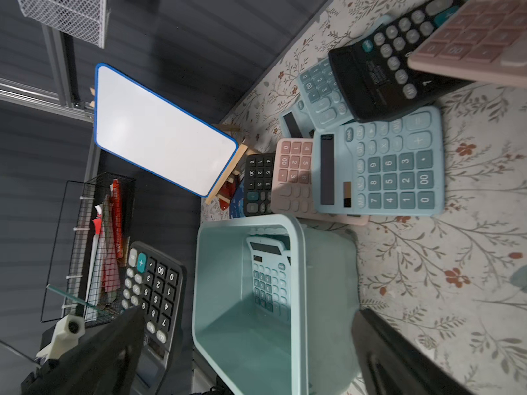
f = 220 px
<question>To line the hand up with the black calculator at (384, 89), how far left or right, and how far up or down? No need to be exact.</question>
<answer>16 centimeters to the right and 7 centimeters up, then it's aligned.</answer>
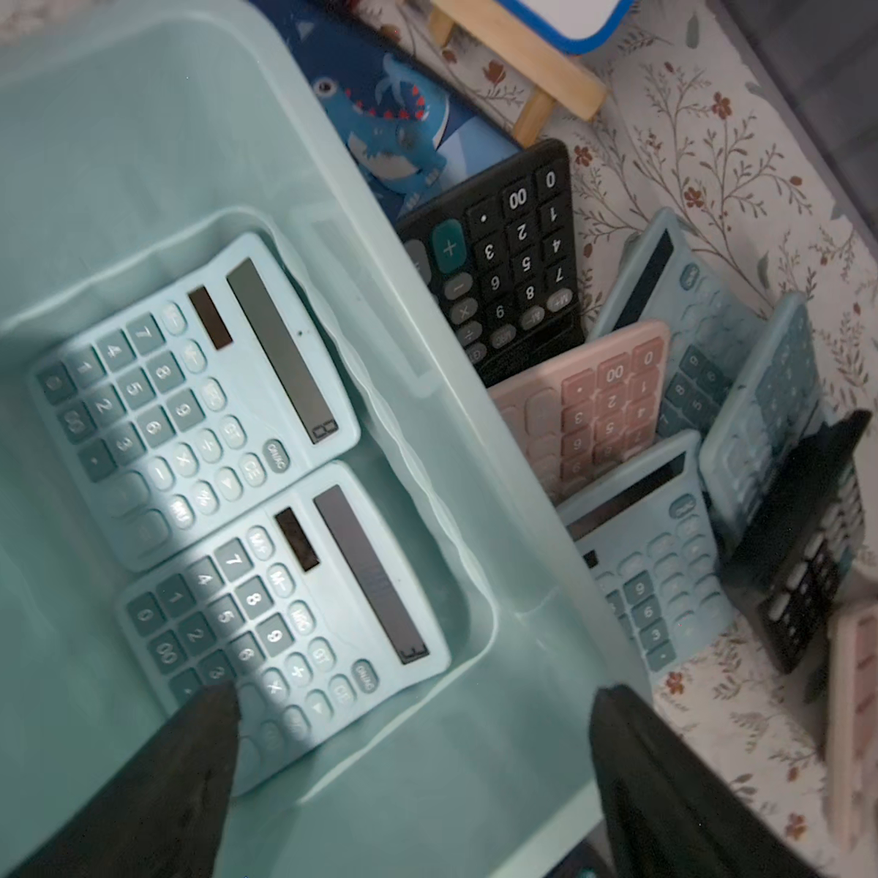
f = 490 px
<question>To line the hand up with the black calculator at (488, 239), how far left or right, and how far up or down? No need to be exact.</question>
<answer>3 centimeters to the right and 6 centimeters up, then it's aligned.</answer>
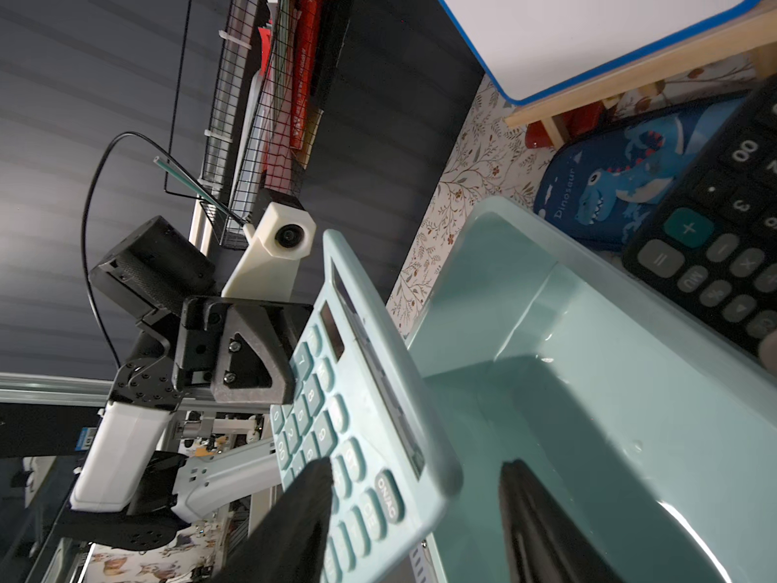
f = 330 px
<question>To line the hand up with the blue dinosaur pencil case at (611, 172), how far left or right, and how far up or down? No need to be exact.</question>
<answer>17 centimeters to the right and 4 centimeters up, then it's aligned.</answer>
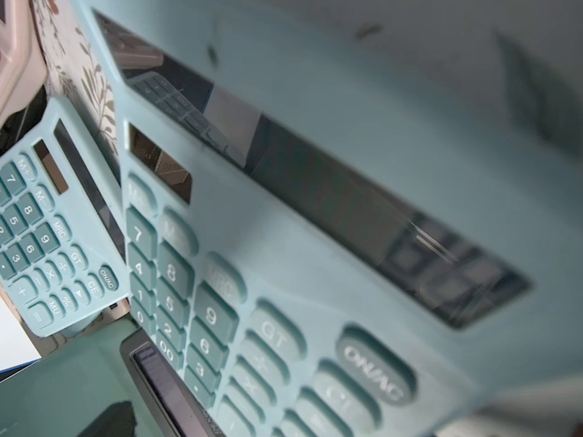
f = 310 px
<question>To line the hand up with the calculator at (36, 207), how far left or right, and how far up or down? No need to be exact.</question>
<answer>16 centimeters to the left and 1 centimeter up, then it's aligned.</answer>
